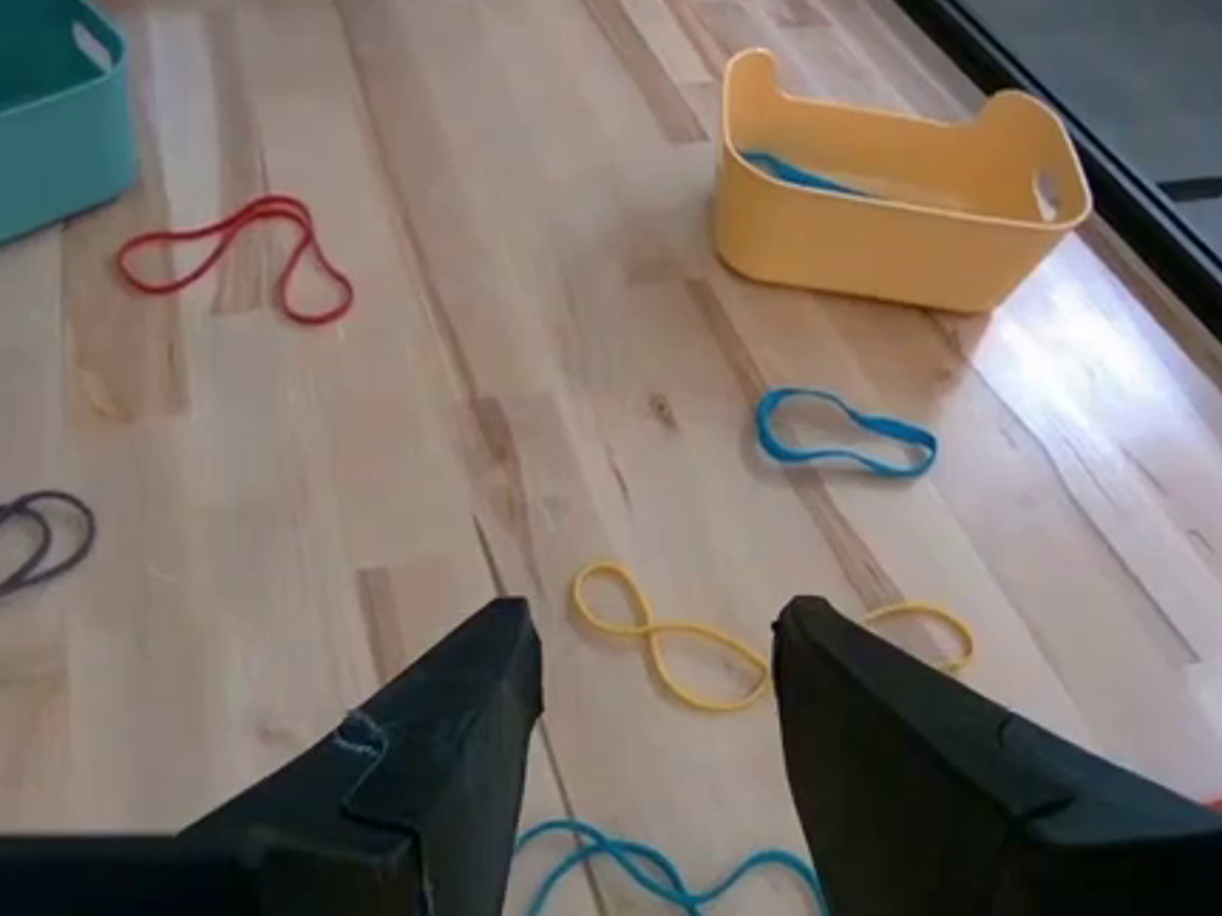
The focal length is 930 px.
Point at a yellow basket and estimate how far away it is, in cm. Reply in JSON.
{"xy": [942, 267], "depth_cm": 38.7}
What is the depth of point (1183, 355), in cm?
41.8
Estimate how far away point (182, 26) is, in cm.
48.0
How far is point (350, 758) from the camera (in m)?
0.067
